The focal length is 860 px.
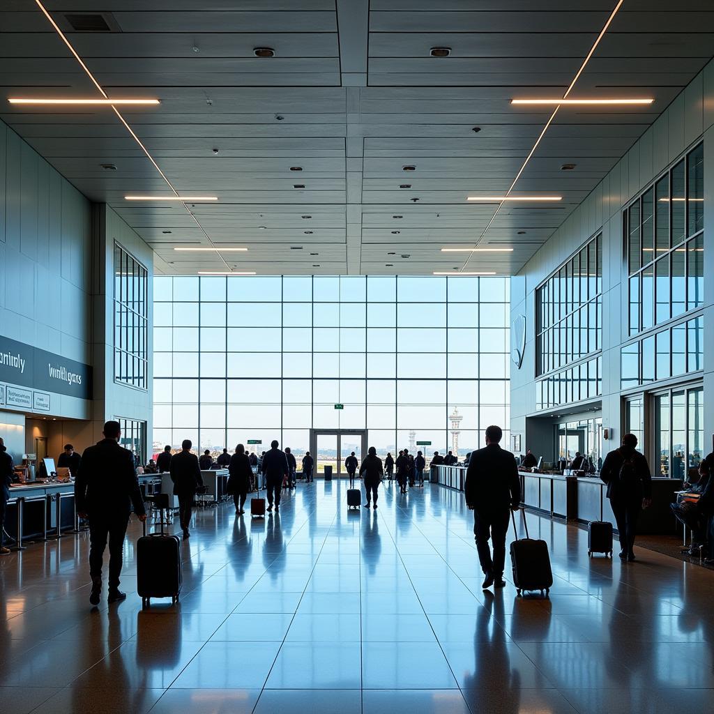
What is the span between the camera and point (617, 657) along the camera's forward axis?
235 inches

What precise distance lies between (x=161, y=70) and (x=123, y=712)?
11899mm

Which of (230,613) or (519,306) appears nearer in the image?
(230,613)

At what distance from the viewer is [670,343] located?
16.3 m

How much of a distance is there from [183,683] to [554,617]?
11.4ft

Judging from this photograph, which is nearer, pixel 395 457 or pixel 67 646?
pixel 67 646

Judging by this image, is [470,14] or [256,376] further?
[256,376]

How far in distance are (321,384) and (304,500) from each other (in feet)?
52.1

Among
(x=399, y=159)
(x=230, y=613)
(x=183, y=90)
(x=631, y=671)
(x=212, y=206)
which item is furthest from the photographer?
(x=212, y=206)

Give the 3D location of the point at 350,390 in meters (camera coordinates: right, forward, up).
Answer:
(-0.31, 40.38, -1.59)

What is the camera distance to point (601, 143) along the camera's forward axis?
18375 mm

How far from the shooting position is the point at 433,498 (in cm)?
2686

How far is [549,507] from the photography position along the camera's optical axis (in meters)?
19.2

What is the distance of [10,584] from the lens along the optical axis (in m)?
9.43

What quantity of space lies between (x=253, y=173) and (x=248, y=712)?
17.1 m

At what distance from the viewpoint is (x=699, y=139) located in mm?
14758

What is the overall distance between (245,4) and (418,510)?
1283 centimetres

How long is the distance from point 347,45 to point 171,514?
10221mm

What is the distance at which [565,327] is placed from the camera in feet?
84.5

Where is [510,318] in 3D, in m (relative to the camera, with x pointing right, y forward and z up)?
(6.52, 36.56, 1.62)

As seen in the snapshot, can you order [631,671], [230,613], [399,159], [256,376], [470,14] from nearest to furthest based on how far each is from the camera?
[631,671] → [230,613] → [470,14] → [399,159] → [256,376]

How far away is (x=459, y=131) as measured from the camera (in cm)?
1738

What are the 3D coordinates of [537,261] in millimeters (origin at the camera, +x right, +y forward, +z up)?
(6252, 29641, 3313)
